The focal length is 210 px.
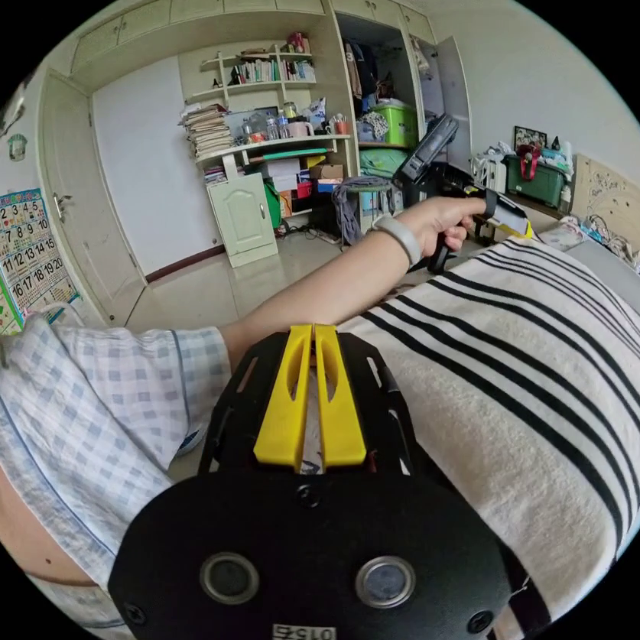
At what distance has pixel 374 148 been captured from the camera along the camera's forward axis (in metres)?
1.526

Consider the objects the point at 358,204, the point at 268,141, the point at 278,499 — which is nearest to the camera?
the point at 278,499

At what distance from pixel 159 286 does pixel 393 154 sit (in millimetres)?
2417

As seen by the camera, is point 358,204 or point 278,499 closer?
point 278,499

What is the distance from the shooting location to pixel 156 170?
125.4cm

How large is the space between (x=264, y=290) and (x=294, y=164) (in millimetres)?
1193

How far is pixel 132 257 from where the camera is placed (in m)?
1.446

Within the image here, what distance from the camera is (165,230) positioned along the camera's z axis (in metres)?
1.566

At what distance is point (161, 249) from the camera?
1.629m

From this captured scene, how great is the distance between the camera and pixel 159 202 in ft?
4.629

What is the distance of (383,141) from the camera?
1471mm

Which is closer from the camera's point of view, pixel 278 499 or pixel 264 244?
pixel 278 499

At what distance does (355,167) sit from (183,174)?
4.827 feet

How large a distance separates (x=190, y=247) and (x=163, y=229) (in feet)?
1.067

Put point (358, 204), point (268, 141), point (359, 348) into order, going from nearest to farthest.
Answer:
point (359, 348) → point (268, 141) → point (358, 204)

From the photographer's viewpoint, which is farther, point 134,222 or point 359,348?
point 134,222

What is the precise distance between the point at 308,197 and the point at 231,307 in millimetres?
1300

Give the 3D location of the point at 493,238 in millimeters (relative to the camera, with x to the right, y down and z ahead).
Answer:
(1386, -656, 1325)

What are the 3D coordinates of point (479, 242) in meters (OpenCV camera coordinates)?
(1.377, -0.673, 1.496)

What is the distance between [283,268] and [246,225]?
0.440 m

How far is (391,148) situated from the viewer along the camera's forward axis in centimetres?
154.2

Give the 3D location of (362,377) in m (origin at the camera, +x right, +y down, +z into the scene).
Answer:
(0.018, 0.023, 0.084)

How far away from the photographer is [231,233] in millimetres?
1415
